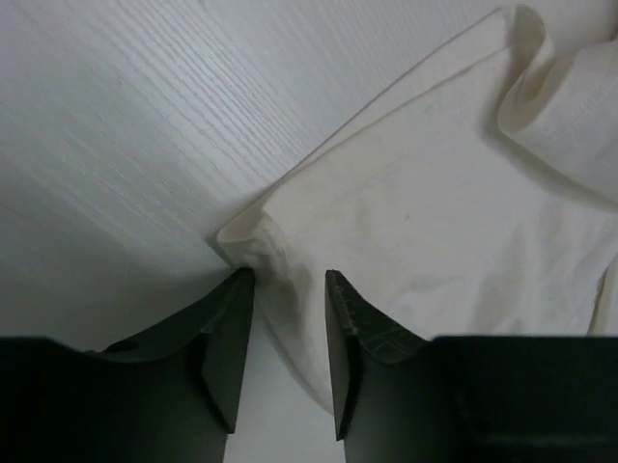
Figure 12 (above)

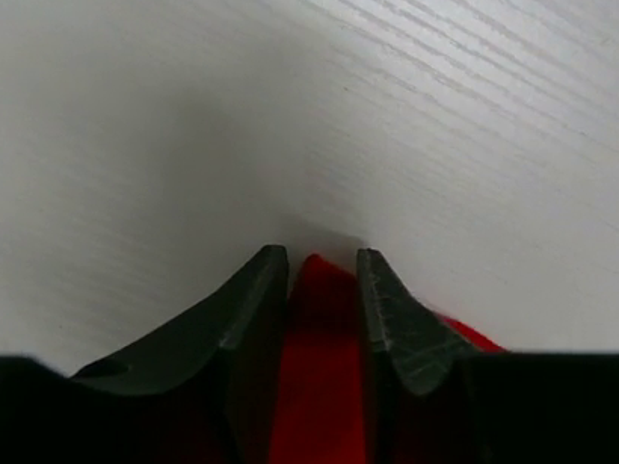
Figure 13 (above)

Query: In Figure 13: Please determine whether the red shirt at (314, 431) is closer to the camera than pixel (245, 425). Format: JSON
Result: {"value": false}
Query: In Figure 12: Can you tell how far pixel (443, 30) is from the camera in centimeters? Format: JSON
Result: {"value_cm": 16.8}
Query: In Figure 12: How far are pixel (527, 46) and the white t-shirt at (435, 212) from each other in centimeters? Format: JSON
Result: {"value_cm": 10.1}
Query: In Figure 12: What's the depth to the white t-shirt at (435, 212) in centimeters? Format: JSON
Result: {"value_cm": 19.4}
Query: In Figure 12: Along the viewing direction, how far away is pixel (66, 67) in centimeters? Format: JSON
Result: {"value_cm": 10.5}
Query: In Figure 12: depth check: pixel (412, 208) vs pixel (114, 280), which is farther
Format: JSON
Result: {"value": "pixel (412, 208)"}
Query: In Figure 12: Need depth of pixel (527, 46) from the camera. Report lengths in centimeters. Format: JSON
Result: {"value_cm": 19.7}
